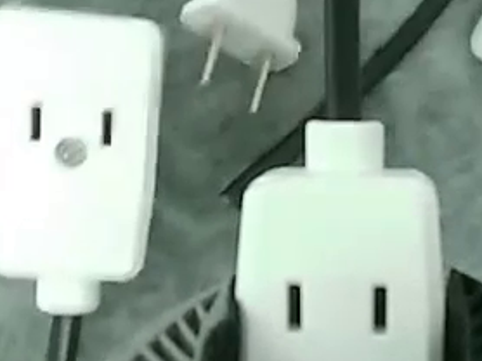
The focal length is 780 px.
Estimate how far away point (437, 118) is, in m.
0.186
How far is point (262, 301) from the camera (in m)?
0.113
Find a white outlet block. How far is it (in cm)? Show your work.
Location: (340, 288)
Edges: (243, 321), (442, 321)
Size in pixels = 442 - 243 = 199 px
Real size ≈ 2.9 cm
Distance from the camera = focal length · real size / size in pixels = 780 · 2.9 / 199 = 11.4 cm
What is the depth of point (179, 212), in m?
0.167
